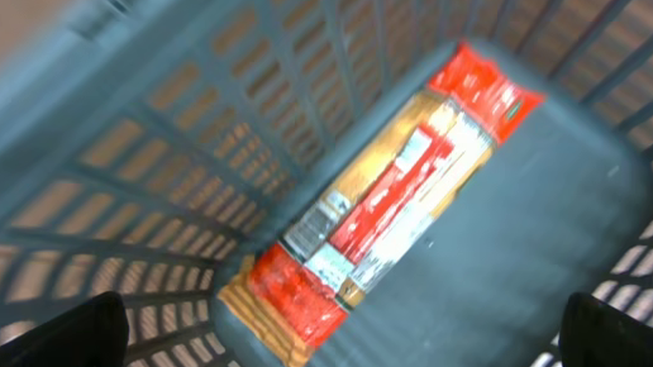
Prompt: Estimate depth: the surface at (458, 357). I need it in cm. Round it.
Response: 33 centimeters, roughly.

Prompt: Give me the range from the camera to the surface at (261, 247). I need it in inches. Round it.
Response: That's 14 inches.

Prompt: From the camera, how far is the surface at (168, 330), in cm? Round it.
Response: It's about 29 centimeters away.

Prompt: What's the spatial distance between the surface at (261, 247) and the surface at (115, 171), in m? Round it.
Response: Straight line: 0.18 meters.

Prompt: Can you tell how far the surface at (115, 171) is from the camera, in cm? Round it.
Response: Close to 19 centimeters.

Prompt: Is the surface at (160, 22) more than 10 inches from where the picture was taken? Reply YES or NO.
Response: NO

